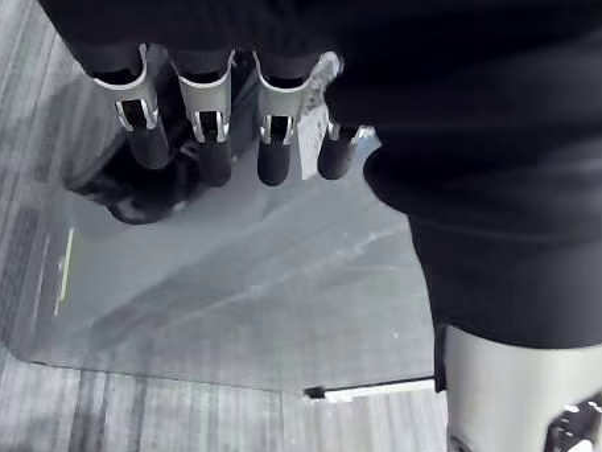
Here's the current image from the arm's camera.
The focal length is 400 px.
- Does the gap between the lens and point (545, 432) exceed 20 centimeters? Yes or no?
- no
